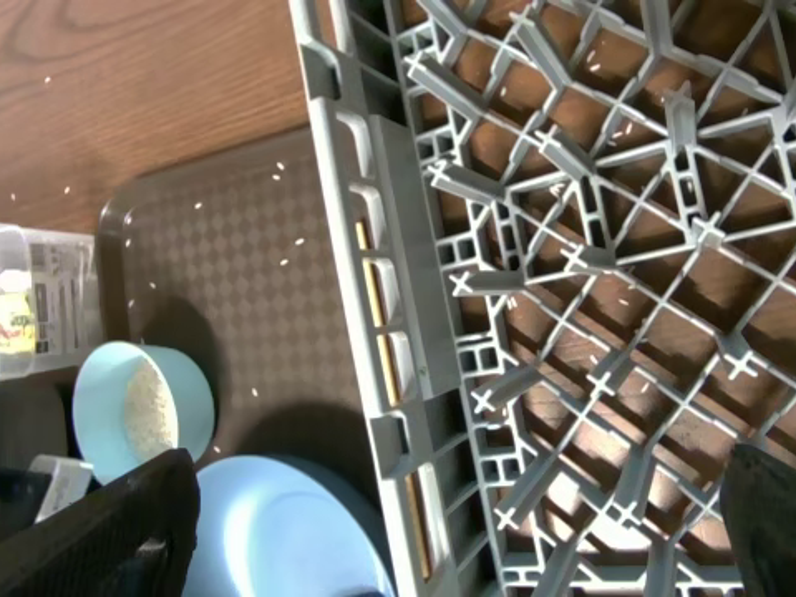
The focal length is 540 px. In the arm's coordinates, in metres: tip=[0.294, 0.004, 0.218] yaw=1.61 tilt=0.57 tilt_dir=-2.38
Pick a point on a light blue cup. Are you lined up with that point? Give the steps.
Light blue cup: at (113, 362)
Where the gripper would land: (620, 356)
Error right in the picture ~ -0.385 m
Error up in the picture ~ -0.023 m
Picture right, in the arm's axes = (cos(yaw), sin(yaw)) = (cos(1.61), sin(1.61)) = (-0.039, 0.999)
Picture up, in the arm's axes = (-sin(yaw), cos(yaw)) = (-0.999, -0.039)
Move = error right * picture right + error up * picture up = -0.385 * (-0.039, 0.999) + (-0.023) * (-0.999, -0.039) = (0.038, -0.384) m
Target = tip + move = (0.294, 0.004) + (0.038, -0.384) = (0.332, -0.380) m
Distance to move = sqrt(0.038**2 + (-0.384)**2) = 0.386 m
Lined up (within 0.02 m)? 0.386 >= 0.02, so no
